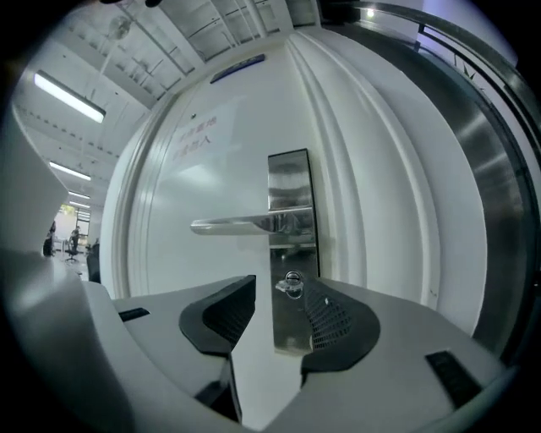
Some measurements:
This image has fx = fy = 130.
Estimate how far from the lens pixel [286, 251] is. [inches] 6.6 in, roughly.
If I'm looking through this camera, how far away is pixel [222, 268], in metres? Approximately 0.203 m.
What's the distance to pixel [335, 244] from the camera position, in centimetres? About 14.9 cm.
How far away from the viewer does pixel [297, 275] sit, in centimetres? Around 15.4 cm.
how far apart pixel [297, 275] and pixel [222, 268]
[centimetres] 13.0 cm
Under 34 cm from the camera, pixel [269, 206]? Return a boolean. True
